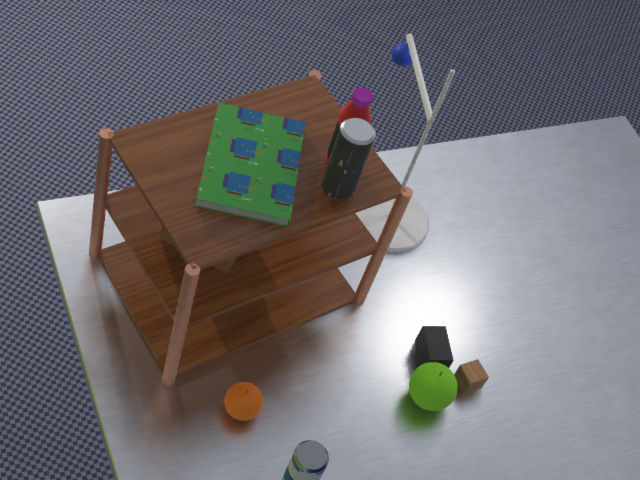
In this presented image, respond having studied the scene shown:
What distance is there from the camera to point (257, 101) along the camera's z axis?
1726 millimetres

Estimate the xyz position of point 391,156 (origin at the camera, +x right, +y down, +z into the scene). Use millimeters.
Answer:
(145, -169, 2156)

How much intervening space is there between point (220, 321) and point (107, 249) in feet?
0.781

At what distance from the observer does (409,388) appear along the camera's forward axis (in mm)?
1785

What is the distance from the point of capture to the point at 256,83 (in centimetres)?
311.2

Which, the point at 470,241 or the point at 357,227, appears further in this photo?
the point at 470,241

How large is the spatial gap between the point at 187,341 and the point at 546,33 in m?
2.220

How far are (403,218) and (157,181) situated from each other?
2.019 ft

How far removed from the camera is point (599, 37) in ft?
11.878

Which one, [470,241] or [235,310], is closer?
[235,310]

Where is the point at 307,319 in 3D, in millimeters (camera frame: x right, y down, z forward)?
(-22, 139, 1854)

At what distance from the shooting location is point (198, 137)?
1.649 meters

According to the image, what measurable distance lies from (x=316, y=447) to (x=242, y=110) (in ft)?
1.761

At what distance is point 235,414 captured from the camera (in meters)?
1.683

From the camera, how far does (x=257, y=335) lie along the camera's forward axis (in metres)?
1.811

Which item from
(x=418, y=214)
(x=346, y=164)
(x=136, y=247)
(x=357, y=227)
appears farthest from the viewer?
(x=418, y=214)

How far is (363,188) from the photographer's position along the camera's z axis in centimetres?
166.1
